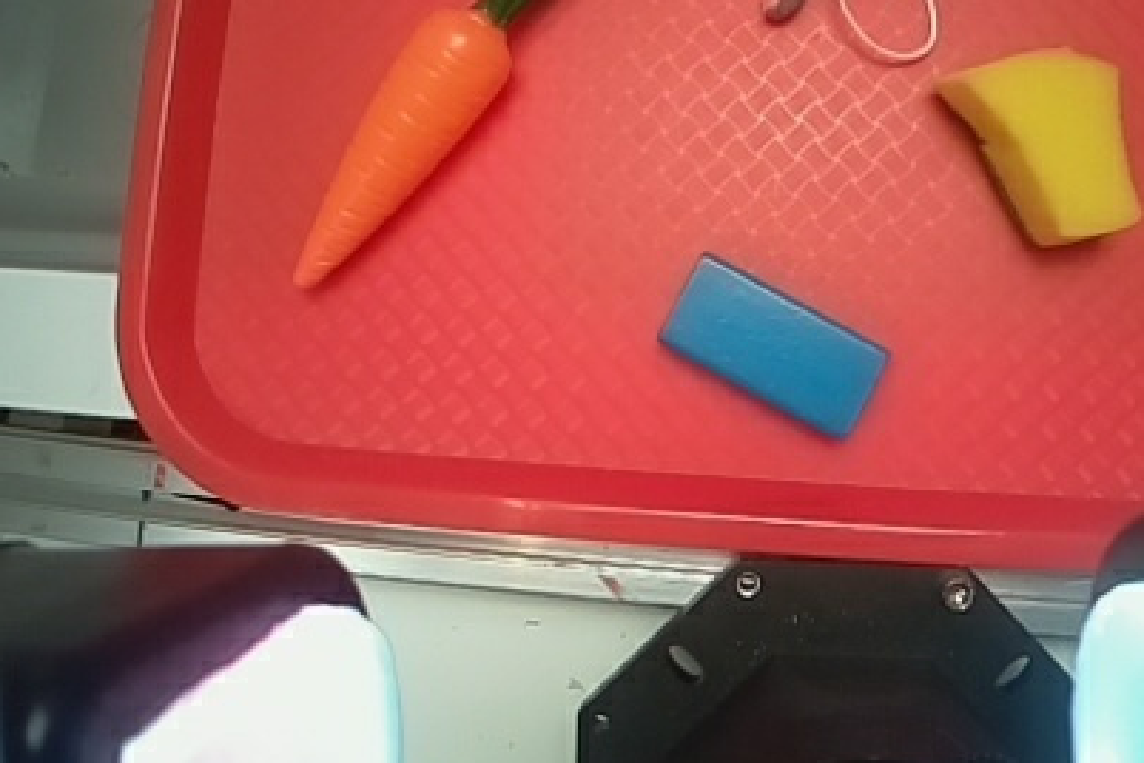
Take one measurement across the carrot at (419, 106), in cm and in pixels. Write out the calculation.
Actual span ≈ 2.8 cm
Edges: (381, 81), (464, 136)
Span in pixels = √((464 − 381)² + (136 − 81)²) = 100 px
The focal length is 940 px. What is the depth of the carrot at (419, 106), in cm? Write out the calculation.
Distance = focal length × actual span / span in pixels = 940 × 2.8 / 100 = 26.3 cm
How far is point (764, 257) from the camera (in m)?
0.283
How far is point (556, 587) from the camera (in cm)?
28.1
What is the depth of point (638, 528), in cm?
26.7
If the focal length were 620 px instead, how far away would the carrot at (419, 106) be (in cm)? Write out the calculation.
Distance = focal length × actual span / span in pixels = 620 × 2.8 / 100 = 17.4 cm
